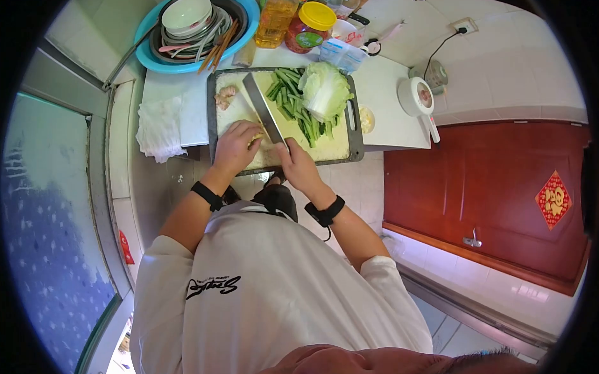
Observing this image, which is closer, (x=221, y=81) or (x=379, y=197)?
(x=221, y=81)

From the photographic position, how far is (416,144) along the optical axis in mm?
828

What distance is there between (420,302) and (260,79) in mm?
1441

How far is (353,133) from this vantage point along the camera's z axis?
21.04 inches

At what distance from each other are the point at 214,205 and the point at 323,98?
1.118 feet

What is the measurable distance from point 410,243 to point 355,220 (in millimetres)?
1267

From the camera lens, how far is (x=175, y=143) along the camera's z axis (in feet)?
1.285

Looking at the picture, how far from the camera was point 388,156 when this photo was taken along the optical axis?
154.5 cm

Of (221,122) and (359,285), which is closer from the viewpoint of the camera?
(359,285)

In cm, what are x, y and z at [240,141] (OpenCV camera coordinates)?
(-12.0, -9.2, 37.4)

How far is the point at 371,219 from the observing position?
1579 millimetres

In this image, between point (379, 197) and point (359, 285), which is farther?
point (379, 197)

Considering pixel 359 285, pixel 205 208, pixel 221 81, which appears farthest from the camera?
pixel 221 81

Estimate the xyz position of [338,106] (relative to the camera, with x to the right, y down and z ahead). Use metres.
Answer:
(0.099, -0.205, 0.463)

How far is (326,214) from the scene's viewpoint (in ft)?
1.317

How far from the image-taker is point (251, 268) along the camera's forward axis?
0.828 ft

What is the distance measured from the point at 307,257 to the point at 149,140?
17.43 inches

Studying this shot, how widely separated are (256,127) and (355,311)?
40.8cm

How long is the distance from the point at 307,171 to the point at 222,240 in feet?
0.686

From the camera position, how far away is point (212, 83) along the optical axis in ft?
1.294

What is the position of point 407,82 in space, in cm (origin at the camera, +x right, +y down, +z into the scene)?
(54.7, -53.2, 77.2)

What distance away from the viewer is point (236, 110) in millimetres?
428

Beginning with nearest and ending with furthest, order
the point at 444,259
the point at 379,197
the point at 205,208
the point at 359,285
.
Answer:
1. the point at 359,285
2. the point at 205,208
3. the point at 444,259
4. the point at 379,197
